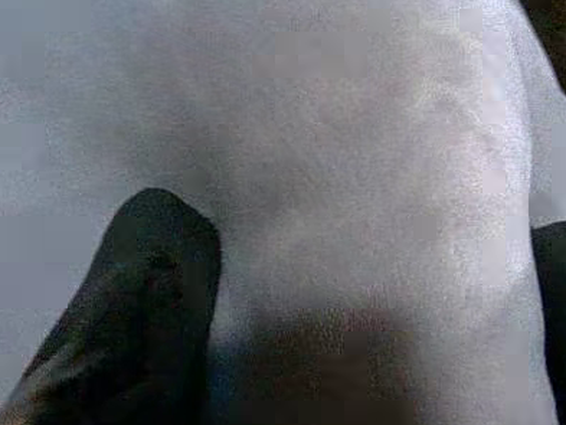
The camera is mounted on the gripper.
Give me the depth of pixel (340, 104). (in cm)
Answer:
Around 8.0 cm
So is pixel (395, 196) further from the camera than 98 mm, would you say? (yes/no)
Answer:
No
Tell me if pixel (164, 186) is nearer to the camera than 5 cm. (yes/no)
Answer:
No
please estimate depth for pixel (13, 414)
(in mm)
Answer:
Around 61 mm
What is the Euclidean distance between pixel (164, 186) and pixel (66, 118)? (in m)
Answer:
Around 0.025 m
